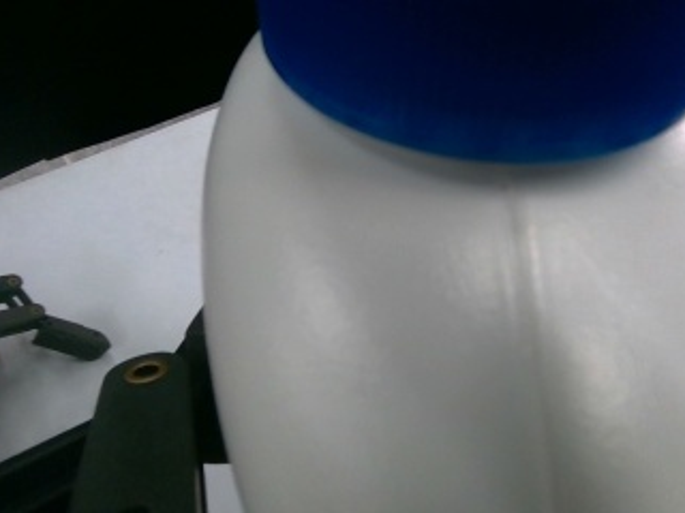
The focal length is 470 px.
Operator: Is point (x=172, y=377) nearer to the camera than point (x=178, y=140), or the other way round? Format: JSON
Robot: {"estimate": "point (x=172, y=377)"}
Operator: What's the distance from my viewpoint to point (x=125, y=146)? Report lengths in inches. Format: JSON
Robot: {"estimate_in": 18.3}
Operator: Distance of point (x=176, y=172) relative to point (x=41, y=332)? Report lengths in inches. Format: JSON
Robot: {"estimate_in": 7.7}
